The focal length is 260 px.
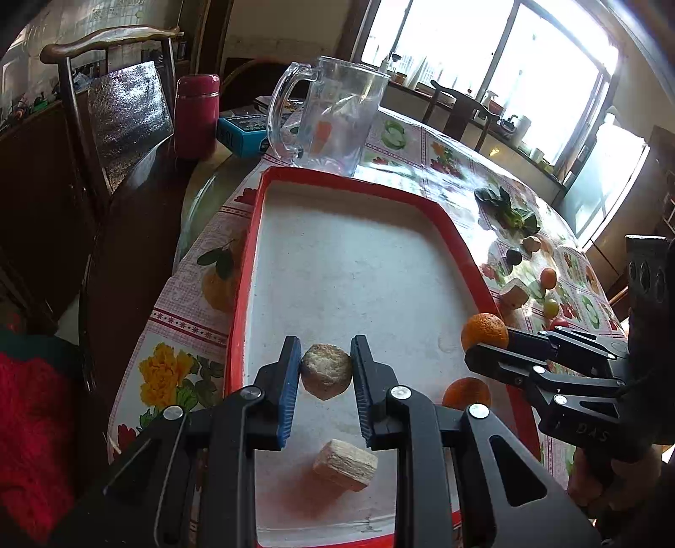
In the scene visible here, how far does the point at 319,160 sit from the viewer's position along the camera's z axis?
0.883 ft

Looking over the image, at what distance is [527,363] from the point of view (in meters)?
0.11

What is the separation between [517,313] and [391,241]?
0.18 metres

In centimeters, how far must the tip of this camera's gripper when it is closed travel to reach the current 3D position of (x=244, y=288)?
6.2

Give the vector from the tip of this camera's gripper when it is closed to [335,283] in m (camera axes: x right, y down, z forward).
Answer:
(0.009, -0.029, 0.071)

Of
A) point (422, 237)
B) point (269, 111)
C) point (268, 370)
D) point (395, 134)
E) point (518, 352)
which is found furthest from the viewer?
point (395, 134)

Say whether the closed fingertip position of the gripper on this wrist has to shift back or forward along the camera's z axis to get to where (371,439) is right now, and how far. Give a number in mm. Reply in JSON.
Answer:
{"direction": "back", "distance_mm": 64}

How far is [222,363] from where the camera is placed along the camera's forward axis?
0.14 metres

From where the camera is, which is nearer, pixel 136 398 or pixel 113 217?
pixel 136 398

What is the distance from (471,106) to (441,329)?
5.092 feet

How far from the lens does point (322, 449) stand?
0.11 m

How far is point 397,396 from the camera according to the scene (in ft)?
0.25

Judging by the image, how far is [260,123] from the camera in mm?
313

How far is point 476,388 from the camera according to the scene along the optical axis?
0.447 feet

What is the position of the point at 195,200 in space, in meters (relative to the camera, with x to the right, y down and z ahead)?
(-0.131, -0.078, 0.235)

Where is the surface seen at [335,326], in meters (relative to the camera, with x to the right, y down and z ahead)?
(0.008, 0.035, 0.177)

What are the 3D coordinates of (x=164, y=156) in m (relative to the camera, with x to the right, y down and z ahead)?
(-0.259, -0.195, 0.330)

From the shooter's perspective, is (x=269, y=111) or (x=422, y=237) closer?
(x=269, y=111)

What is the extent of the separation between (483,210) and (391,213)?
0.24 metres

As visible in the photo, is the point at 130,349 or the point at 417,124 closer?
the point at 130,349

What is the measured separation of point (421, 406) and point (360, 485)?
0.218 ft

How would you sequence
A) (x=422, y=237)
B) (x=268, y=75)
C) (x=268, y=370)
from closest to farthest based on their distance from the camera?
(x=268, y=370)
(x=422, y=237)
(x=268, y=75)

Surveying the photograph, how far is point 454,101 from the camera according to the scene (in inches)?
45.36

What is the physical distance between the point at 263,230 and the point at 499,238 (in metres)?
0.36

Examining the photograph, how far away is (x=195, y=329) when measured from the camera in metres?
0.15

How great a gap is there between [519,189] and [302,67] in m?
0.60

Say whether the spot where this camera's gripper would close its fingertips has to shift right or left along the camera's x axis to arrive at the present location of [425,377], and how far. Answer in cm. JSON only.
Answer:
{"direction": "right", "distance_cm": 7.3}
